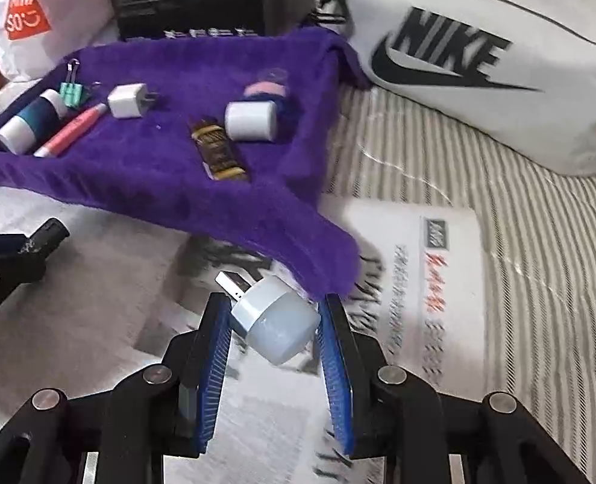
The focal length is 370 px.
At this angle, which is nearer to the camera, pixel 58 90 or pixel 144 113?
pixel 144 113

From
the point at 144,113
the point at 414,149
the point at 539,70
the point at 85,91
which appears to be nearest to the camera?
the point at 539,70

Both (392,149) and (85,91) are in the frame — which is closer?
(392,149)

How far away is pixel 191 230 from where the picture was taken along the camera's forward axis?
0.218 m

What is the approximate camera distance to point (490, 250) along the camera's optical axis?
0.666 ft

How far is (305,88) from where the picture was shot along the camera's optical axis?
29.9 cm

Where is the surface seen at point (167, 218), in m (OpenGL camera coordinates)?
(-0.079, 0.014, -0.217)

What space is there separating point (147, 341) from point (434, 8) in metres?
0.288

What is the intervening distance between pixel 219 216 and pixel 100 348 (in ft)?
0.325

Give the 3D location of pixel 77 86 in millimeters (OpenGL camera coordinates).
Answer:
(-234, 162, -318)

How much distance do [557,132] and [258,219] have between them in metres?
0.225

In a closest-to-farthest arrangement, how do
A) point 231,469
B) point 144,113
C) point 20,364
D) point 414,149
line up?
point 231,469 → point 20,364 → point 414,149 → point 144,113

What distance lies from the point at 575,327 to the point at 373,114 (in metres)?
0.224

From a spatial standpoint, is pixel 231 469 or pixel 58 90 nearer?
pixel 231 469

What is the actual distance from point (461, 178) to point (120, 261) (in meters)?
0.234

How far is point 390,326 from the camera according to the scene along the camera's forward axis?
0.175 meters

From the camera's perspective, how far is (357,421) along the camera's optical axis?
0.070 metres

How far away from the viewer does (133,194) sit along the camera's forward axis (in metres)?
0.212

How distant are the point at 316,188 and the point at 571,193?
0.206 metres

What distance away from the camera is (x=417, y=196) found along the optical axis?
0.232 metres

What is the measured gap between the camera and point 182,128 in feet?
0.925

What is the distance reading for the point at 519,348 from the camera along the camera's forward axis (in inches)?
6.44

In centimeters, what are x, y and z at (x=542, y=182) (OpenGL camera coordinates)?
(18.8, 4.0, -23.7)
